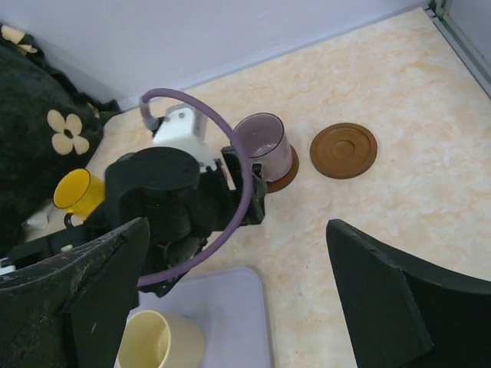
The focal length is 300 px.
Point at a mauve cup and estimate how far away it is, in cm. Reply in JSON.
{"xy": [261, 134], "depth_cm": 52.6}
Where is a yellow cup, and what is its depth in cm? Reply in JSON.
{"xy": [79, 193], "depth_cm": 57.6}
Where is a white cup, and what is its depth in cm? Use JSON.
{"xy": [159, 340], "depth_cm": 44.1}
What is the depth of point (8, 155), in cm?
57.5
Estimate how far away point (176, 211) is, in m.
0.229
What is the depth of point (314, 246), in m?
0.455
